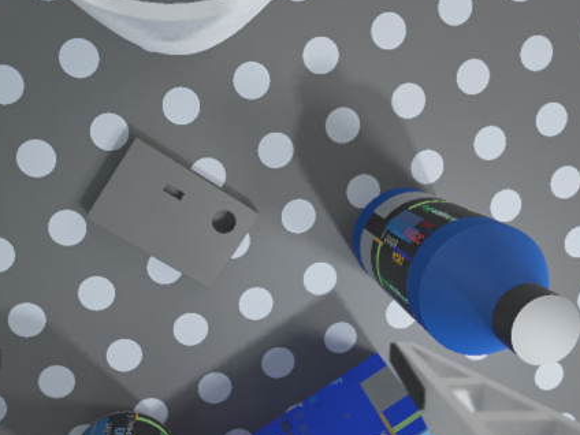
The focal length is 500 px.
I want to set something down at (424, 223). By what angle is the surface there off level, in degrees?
90
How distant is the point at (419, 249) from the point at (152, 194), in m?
0.152
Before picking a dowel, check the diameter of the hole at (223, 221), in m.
0.015
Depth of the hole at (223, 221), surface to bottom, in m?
0.010
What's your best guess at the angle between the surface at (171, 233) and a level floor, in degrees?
0
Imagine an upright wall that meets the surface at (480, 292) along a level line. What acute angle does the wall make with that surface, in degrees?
37
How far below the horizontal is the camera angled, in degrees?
72
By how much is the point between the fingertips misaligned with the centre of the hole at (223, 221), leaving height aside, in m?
0.028
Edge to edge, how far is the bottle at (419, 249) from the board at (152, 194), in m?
0.065
